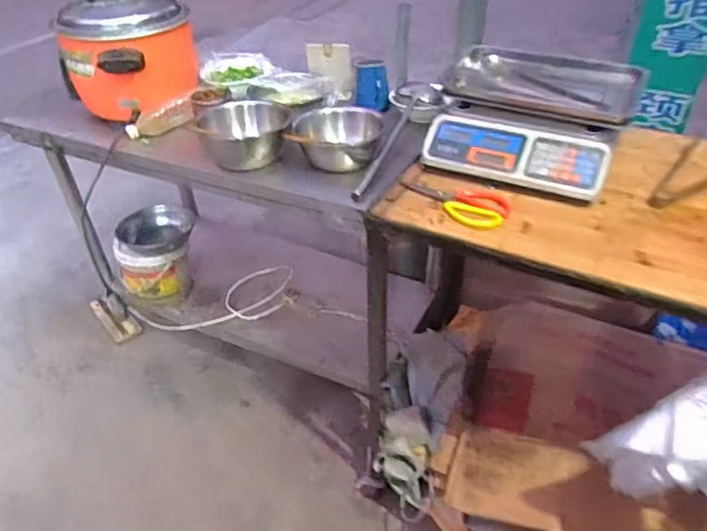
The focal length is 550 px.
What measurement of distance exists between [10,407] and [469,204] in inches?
59.60

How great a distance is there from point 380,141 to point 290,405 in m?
0.869

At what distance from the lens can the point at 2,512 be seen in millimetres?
1404

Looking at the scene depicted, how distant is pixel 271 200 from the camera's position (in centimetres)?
115.3

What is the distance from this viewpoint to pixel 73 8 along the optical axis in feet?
4.219

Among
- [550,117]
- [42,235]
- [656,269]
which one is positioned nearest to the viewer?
[656,269]

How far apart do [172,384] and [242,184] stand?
32.32 inches

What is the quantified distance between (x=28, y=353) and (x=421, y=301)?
4.226 feet

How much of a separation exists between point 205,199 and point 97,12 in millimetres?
1372

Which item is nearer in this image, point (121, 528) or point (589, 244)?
point (589, 244)

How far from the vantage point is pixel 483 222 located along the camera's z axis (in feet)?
2.863

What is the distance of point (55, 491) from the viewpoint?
1444 millimetres

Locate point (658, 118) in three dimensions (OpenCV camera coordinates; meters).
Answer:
(0.782, -0.377, 1.408)

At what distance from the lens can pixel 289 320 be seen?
1.651m

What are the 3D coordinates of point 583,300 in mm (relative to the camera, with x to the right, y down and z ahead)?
(554, 85, 1325)

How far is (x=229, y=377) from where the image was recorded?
175.4 cm

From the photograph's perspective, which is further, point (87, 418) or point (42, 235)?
point (42, 235)

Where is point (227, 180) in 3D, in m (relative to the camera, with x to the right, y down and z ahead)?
(-0.278, -0.187, 1.211)

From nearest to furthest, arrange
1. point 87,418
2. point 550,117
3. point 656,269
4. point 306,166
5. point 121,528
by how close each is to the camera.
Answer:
1. point 656,269
2. point 550,117
3. point 306,166
4. point 121,528
5. point 87,418

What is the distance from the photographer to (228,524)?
4.532ft

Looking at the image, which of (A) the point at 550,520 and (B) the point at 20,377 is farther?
(B) the point at 20,377

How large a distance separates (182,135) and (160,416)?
2.712 ft

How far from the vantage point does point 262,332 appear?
5.446 ft
